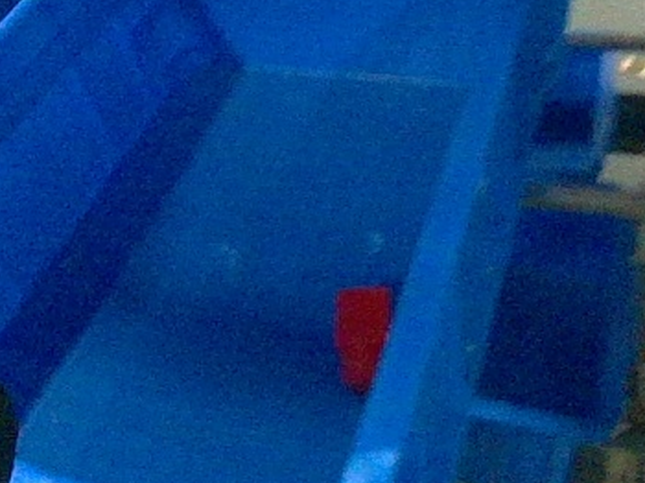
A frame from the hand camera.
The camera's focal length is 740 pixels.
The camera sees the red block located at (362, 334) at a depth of 0.42 metres.
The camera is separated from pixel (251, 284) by 0.50 metres.
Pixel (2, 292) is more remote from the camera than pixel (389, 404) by 0.23 metres.
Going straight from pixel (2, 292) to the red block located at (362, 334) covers 0.24 metres.
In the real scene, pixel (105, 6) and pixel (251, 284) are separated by 0.24 metres, point to point.
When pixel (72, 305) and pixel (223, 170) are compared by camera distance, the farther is pixel (223, 170).
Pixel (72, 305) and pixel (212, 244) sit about 0.11 metres from each other.
